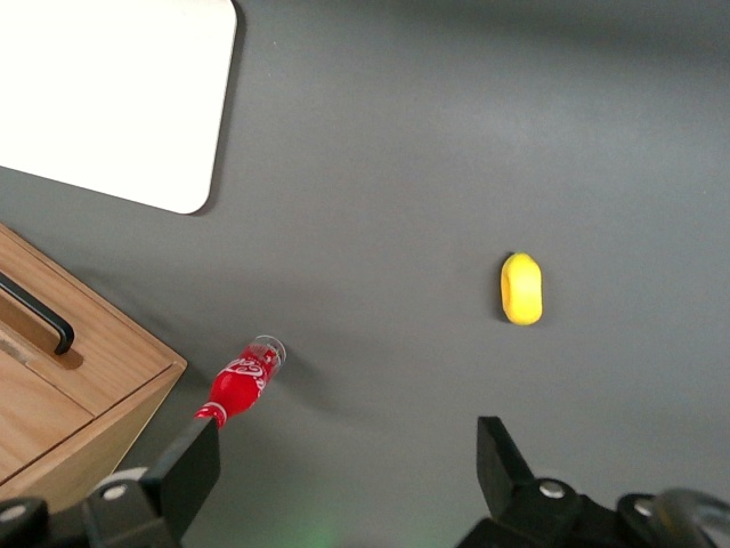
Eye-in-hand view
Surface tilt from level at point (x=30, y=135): 0 degrees
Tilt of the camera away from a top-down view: 14 degrees
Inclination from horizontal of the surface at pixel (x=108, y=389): 88 degrees
